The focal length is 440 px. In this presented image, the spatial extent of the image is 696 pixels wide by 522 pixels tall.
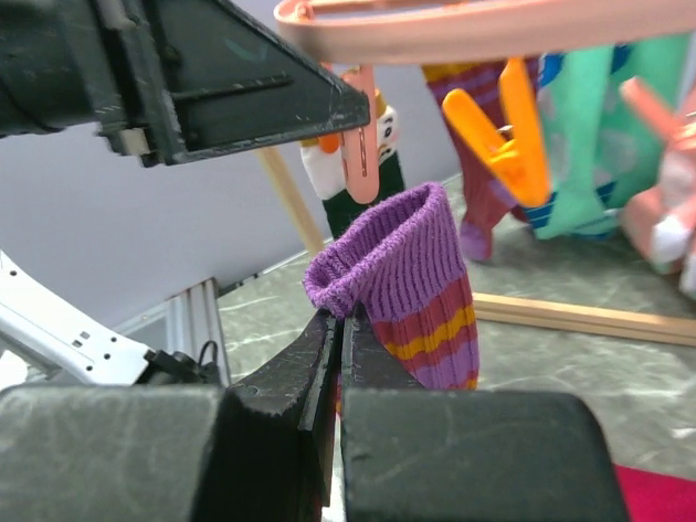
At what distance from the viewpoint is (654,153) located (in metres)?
0.44

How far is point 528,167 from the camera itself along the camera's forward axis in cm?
16.7

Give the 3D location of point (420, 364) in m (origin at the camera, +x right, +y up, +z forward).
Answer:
(0.026, -0.037, 0.154)

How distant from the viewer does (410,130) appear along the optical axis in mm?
746

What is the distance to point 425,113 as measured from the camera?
73.6 centimetres

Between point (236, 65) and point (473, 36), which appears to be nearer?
point (473, 36)

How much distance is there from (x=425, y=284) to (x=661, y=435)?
1.347 feet

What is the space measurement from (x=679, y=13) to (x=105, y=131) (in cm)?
18.9

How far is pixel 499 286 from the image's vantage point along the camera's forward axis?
586mm

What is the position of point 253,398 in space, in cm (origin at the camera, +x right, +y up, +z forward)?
(-1.5, -2.2, 7.0)

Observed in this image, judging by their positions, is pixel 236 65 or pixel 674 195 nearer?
pixel 236 65

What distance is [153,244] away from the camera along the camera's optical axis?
0.72 metres

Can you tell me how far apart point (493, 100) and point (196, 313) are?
565mm

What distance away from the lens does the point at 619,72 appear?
0.40m

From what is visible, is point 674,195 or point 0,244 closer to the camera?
point 674,195

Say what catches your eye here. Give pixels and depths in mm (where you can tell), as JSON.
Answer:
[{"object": "ring", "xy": [494, 22]}, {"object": "purple-striped sock", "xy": [417, 283], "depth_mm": 142}]

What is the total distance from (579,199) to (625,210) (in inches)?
2.08

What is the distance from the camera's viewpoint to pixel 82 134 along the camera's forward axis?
0.59 meters
